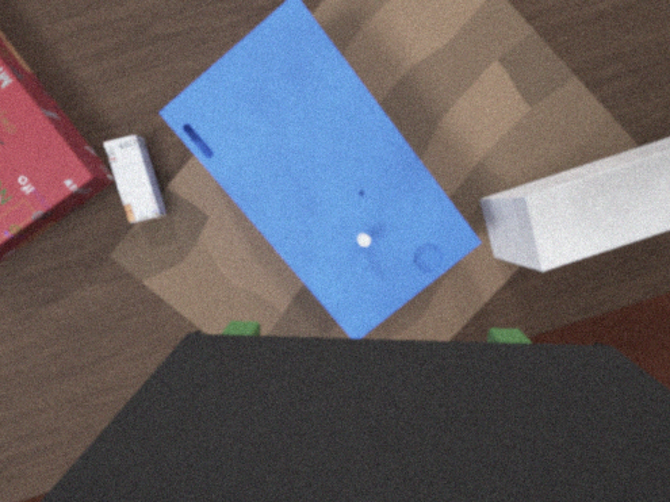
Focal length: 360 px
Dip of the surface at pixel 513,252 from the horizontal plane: 90 degrees
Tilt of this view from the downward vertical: 7 degrees
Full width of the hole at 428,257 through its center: 2 centimeters
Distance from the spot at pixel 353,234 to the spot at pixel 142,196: 18 centimeters
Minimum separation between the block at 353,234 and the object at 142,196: 4 centimeters
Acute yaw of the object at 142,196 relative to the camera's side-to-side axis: 77 degrees
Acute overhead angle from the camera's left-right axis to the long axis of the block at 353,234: 51 degrees
